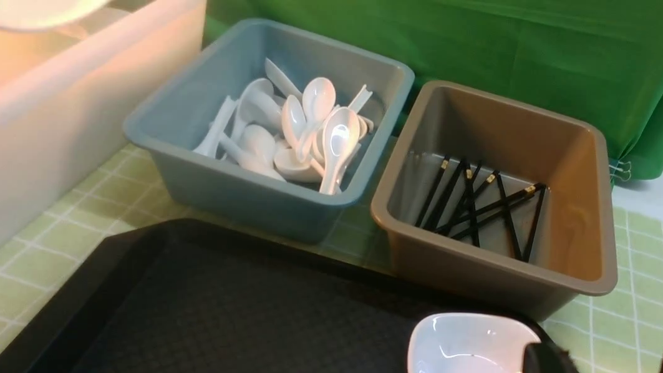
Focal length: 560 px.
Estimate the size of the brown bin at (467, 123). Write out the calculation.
Actual size ≈ 22.9 cm
Edges: (386, 165), (613, 238)
Size in pixels = √((613 - 386)² + (238 - 165)²) = 238 px
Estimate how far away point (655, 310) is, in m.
0.612
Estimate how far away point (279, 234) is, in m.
0.587
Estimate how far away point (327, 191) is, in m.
0.559
